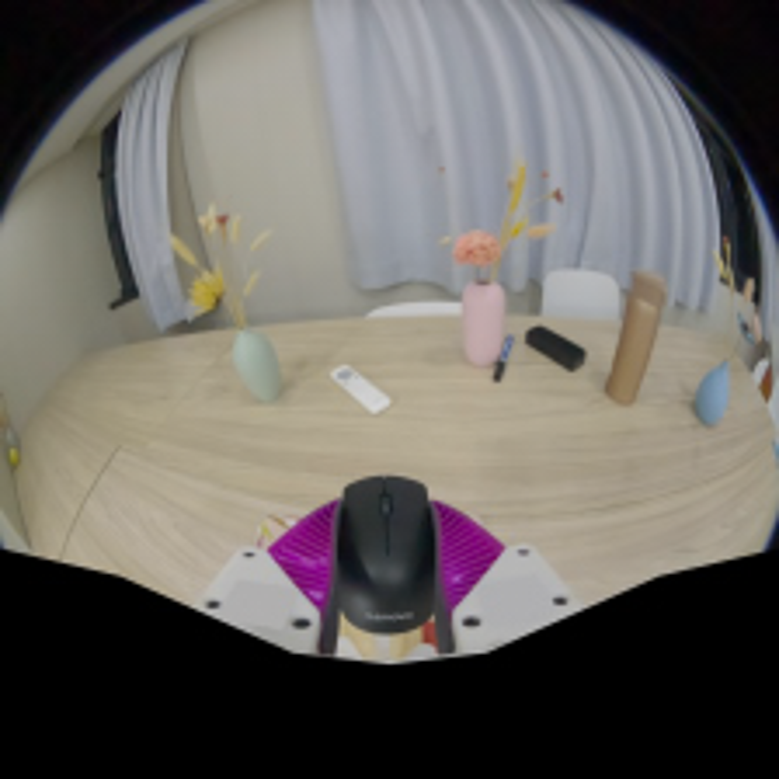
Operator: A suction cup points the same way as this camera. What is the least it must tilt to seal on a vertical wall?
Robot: around 38°
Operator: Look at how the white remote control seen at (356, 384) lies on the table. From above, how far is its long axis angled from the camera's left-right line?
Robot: around 56°
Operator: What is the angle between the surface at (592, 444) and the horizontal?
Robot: around 0°
